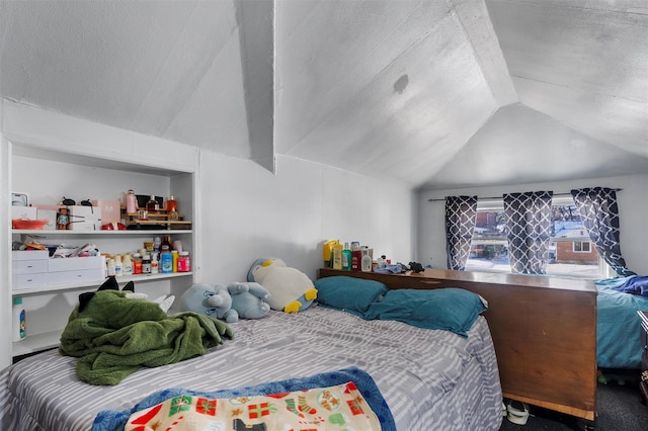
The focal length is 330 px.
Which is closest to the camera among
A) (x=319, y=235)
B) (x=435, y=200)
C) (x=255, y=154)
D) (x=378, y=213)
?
(x=255, y=154)

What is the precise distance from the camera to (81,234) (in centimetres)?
183

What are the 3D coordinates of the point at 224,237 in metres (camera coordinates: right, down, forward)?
(-0.71, 0.15, 2.33)

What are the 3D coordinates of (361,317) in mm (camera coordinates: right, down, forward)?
(247, 662, 2141)

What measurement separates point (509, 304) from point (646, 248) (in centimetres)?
260

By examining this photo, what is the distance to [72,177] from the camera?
185 centimetres

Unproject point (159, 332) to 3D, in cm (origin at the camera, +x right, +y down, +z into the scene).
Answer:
(-66, 47, 133)

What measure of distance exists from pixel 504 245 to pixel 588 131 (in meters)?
1.80

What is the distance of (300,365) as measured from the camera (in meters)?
1.31

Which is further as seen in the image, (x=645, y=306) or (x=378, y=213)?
(x=378, y=213)

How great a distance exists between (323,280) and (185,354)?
4.37 feet

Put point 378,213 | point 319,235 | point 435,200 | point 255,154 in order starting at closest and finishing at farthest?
point 255,154, point 319,235, point 378,213, point 435,200

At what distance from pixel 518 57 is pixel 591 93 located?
1.83ft

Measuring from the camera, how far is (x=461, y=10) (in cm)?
179

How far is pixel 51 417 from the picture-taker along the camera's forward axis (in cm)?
100

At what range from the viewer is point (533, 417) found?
2119 mm

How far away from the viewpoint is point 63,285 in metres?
1.63

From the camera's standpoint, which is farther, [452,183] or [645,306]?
[452,183]

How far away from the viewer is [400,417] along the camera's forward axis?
1.04m

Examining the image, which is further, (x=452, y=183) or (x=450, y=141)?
(x=452, y=183)

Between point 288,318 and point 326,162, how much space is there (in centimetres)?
155

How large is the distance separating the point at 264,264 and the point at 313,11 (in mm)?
1645

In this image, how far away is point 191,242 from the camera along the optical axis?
85.4 inches
